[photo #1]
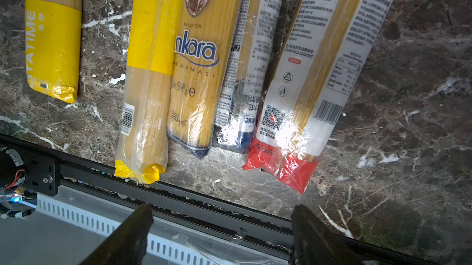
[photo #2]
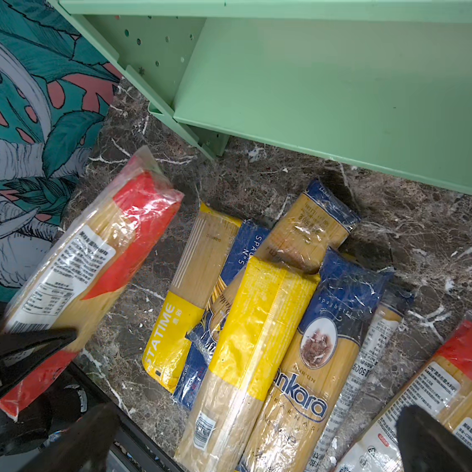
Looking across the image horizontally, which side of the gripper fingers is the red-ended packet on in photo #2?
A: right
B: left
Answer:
B: left
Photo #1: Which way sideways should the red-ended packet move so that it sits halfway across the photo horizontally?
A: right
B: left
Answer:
B: left
